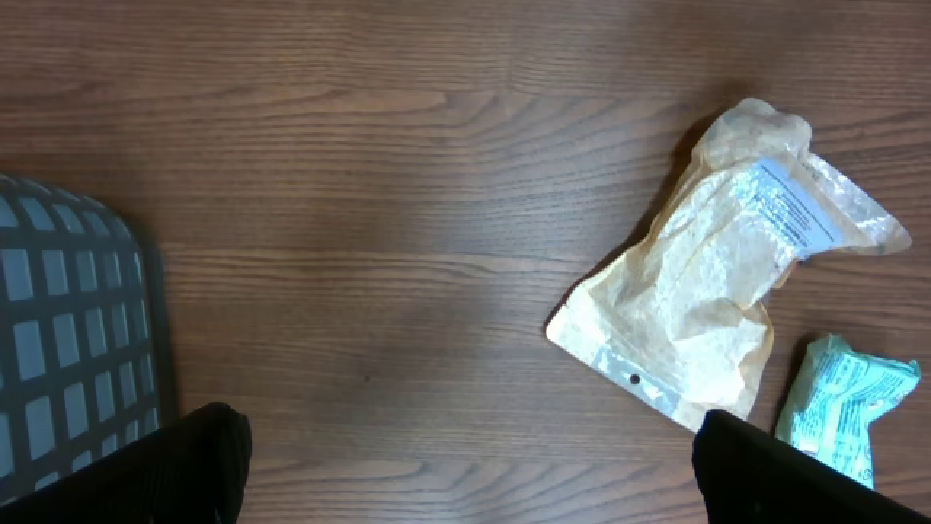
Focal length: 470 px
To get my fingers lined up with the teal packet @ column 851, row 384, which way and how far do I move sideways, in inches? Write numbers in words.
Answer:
right by eleven inches
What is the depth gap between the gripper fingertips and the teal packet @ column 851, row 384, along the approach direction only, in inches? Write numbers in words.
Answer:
eight inches
